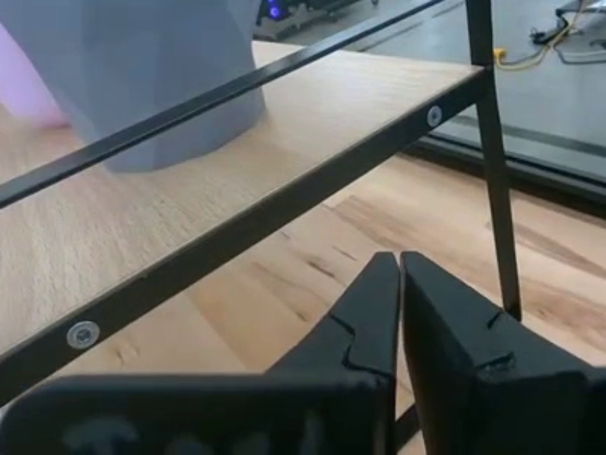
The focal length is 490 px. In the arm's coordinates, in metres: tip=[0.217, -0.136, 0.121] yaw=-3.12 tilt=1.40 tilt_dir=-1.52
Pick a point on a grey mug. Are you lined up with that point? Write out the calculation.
Grey mug: pixel (112, 21)
Where the gripper would land if lowered vertically: (395, 268)
Error right in the image ≈ -0.073 m
Error up in the image ≈ 0.069 m
Image right, in the arm's axes = (cos(yaw), sin(yaw)) = (cos(-3.12), sin(-3.12)) = (-1.000, -0.022)
Image up, in the arm's axes = (-sin(yaw), cos(yaw)) = (0.022, -1.000)
Move = error right × image right + error up × image up = -0.073 × (-1.000, -0.022) + 0.069 × (0.022, -1.000) = (0.075, -0.067) m
Goal = tip + move = (0.217, -0.136) + (0.075, -0.067) = (0.292, -0.203) m
Distance to move = √(0.075² + (-0.067)²) = 0.101 m
Lined up (within 0.02 m)? 0.101 ≥ 0.02, so no
